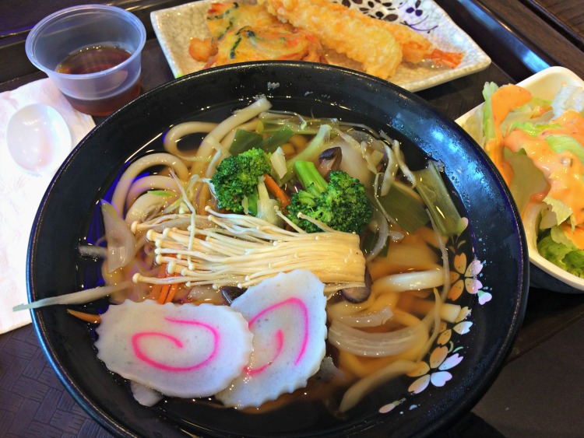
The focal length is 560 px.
Query: Any idea how wide the broccoli floret @ (329, 201) is in inches? Tell me briefly.
Result: In reality, the broccoli floret @ (329, 201) is 1.2 in wide.
Query: How wide is the enoki mushroom where the fingers would close on it in inches? Answer in a sentence.
Result: The real width of the enoki mushroom is roughly 1.1 in.
Query: Looking at the clear plastic cup, how wide is it in inches? Tell me briefly.
Result: Measured across, the clear plastic cup comes to 2.6 in.
Query: What's the overall length of the enoki mushroom in inches? Answer in a sentence.
Result: The maximum extent of the enoki mushroom is roughly 3.5 in.
Query: What's the camera depth reading for the enoki mushroom in inches? Answer in a sentence.
Result: The camera's distance to the enoki mushroom comes out to 8.5 in.
